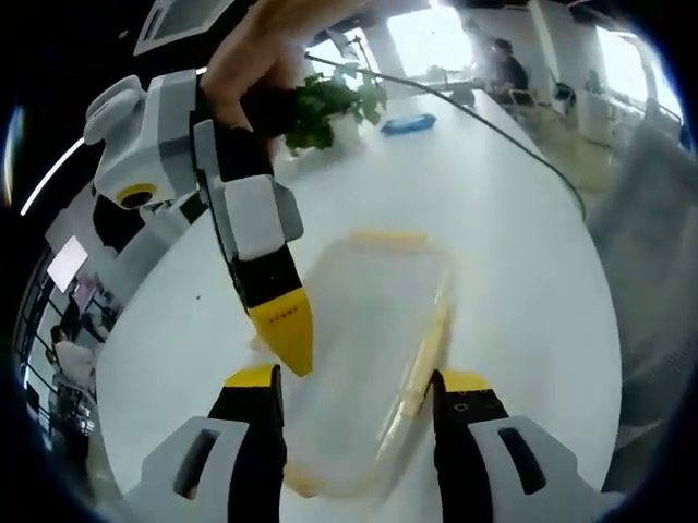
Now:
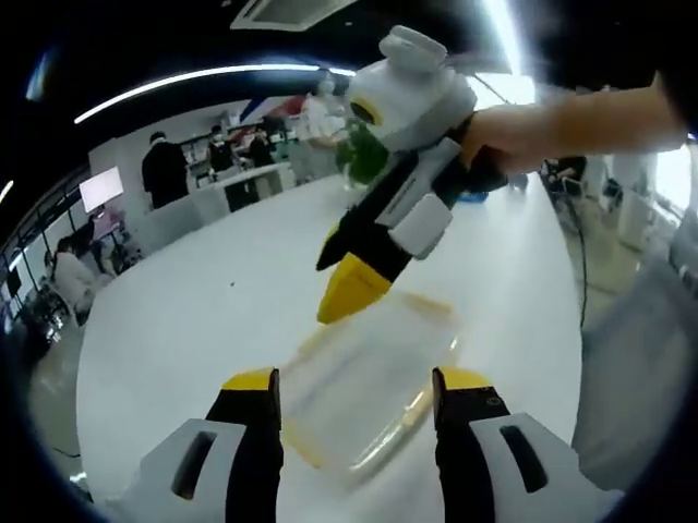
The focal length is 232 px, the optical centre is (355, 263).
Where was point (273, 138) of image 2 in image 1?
hidden
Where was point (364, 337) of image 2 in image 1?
[338, 305]
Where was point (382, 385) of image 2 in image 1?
[372, 357]
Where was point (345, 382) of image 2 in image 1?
[329, 367]
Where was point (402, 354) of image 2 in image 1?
[387, 313]
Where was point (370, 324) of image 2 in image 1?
[341, 288]
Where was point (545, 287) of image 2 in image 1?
[529, 192]
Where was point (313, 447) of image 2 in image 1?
[317, 454]
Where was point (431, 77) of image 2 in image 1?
moved
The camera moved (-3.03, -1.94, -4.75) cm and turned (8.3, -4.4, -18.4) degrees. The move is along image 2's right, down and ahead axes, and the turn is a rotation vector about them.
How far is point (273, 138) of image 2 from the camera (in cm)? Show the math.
In image 1: hidden, so can't triangulate
Depth ≈ 354.5 cm
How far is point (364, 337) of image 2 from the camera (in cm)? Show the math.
In image 1: (338, 305)
Lens distortion: small
Without the rotation = (338, 305) rotated by (-8.3, 4.4, 18.4) degrees = (337, 335)
Shift in x = 337 - 364 = -27 px
Pixels from centre = 337 - 355 = -18 px
Depth = (focal length * move right - pixels from centre * move ahead) / shift = (232 * (-3.03) - (-18) * (-4.75)) / (-27) = (-702.96 - 85.5) / (-27) = -788.46 / (-27) = 29.2 cm
